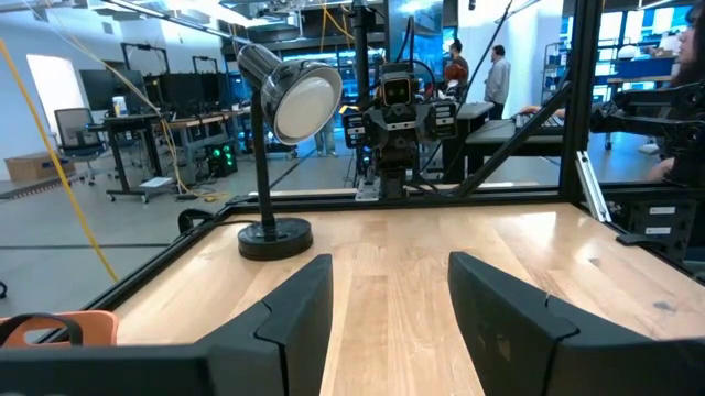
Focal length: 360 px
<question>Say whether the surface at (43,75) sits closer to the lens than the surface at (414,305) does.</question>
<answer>no</answer>
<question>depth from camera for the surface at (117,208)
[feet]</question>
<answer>12.6</answer>
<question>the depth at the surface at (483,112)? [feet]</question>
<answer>4.3</answer>
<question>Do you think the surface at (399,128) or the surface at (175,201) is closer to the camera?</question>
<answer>surface at (399,128)</answer>
